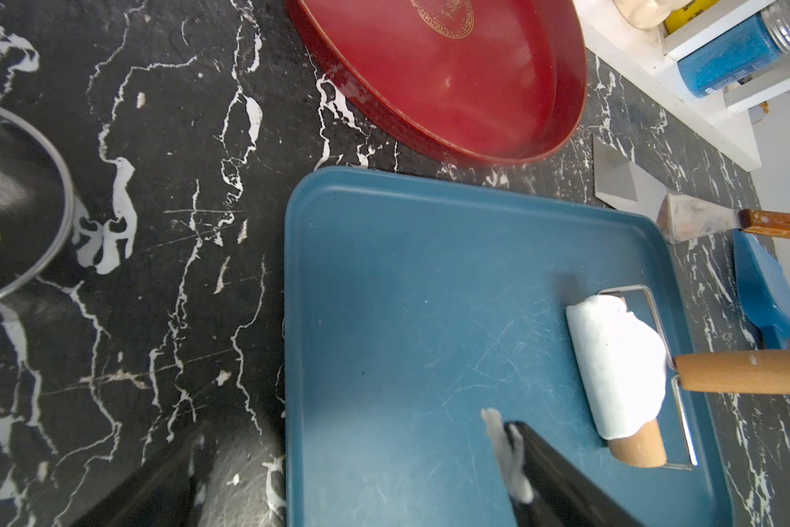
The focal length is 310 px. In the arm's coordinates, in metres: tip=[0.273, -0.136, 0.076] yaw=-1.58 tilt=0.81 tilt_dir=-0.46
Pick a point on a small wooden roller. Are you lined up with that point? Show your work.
Small wooden roller: pixel (638, 445)
Where the gripper would land, going straight down: (307, 403)
Error right in the image ≈ 0.228 m
Error up in the image ≈ -0.039 m
Image right, in the arm's axes = (cos(yaw), sin(yaw)) = (cos(-1.58), sin(-1.58)) = (-0.009, -1.000)
Image up, in the arm's axes = (-sin(yaw), cos(yaw)) = (1.000, -0.009)
Move = error right × image right + error up × image up = 0.228 × (-0.009, -1.000) + (-0.039) × (1.000, -0.009) = (-0.041, -0.228) m
Goal = tip + move = (0.273, -0.136) + (-0.041, -0.228) = (0.232, -0.364) m
Distance to move = √((-0.041)² + (-0.228)²) = 0.232 m
Lined up (within 0.02 m)? 0.232 ≥ 0.02, so no
